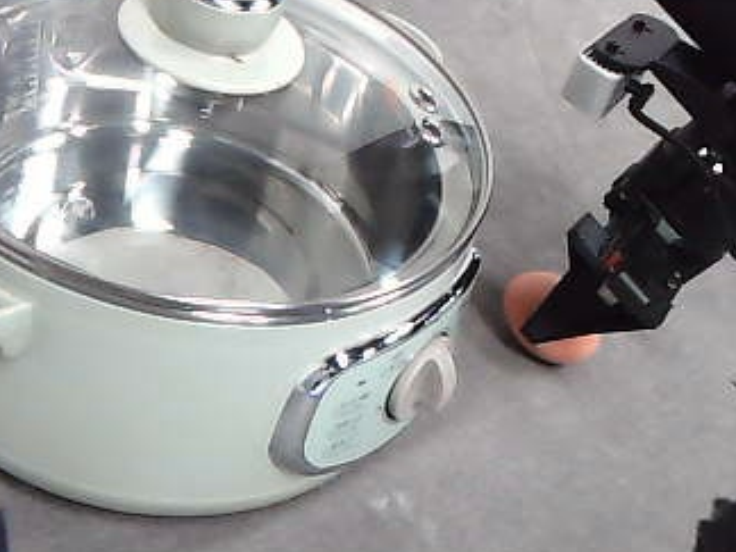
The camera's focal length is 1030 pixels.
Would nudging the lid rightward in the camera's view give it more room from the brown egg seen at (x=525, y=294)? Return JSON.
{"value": "no"}
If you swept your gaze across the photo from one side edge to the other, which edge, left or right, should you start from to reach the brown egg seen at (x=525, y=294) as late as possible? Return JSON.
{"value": "left"}
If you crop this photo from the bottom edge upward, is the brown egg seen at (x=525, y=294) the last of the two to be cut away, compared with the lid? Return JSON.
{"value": "no"}
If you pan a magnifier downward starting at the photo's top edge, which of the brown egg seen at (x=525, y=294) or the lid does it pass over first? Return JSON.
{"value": "the lid"}
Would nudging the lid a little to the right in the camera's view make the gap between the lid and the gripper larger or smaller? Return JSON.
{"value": "smaller"}
